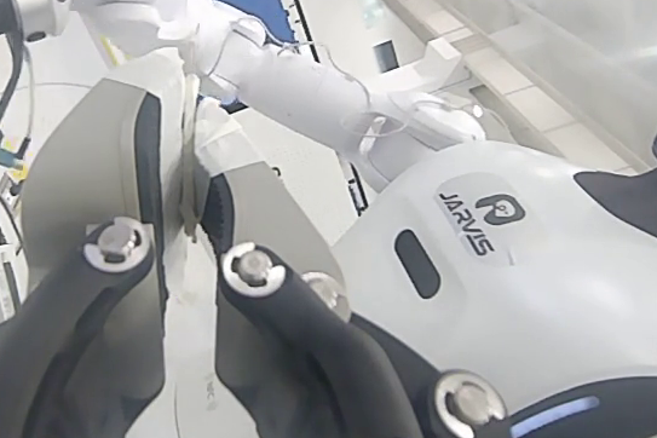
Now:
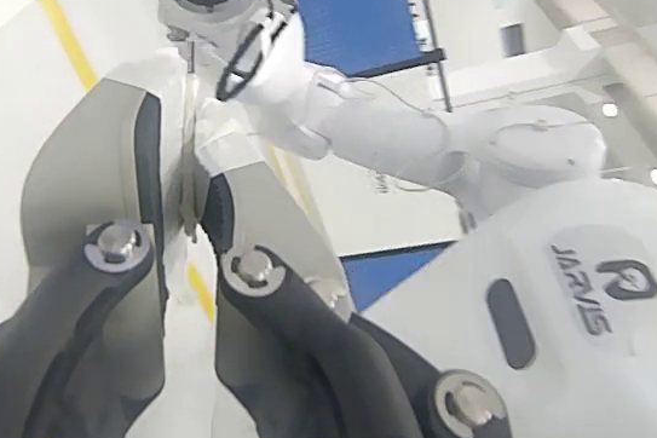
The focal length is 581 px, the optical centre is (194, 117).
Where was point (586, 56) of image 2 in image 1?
[450, 64]
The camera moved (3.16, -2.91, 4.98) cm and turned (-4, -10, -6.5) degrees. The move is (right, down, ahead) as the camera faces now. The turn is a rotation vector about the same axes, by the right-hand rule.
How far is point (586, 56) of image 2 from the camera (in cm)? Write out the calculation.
Same point in image 1: (450, 64)
Lens distortion: too large to triangulate
Depth ≈ 505.9 cm
